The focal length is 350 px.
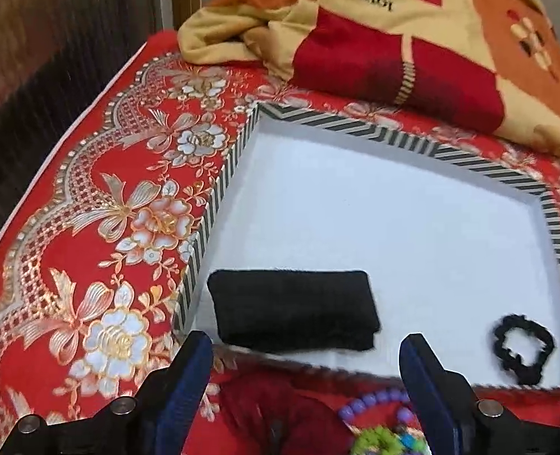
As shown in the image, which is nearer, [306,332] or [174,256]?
[306,332]

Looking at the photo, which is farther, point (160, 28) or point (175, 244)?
point (160, 28)

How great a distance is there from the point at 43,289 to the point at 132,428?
0.224m

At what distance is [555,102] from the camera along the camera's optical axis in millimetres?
389

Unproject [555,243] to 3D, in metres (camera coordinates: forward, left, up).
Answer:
(0.275, -0.282, -0.010)

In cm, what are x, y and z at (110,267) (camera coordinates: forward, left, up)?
(24.5, 13.2, -2.9)

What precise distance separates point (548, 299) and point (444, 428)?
0.954 feet

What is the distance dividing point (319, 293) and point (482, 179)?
0.239 meters

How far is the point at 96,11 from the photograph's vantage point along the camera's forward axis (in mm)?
432

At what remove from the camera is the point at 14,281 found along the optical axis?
0.228m

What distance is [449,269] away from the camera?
26.7 cm

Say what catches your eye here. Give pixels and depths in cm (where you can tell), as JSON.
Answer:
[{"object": "black scrunchie", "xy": [524, 350], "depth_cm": 22.5}, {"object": "patterned blanket", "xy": [422, 36], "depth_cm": 39.2}, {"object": "striped-rim tray", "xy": [399, 137], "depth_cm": 31.4}, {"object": "folded black band", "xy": [293, 311]}]

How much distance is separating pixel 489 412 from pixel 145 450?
0.271ft

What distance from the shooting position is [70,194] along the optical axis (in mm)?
283

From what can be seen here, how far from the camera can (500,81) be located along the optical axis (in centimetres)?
37.7

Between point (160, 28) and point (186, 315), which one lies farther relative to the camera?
point (160, 28)

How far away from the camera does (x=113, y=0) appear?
0.459 m

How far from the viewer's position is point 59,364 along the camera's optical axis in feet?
0.646
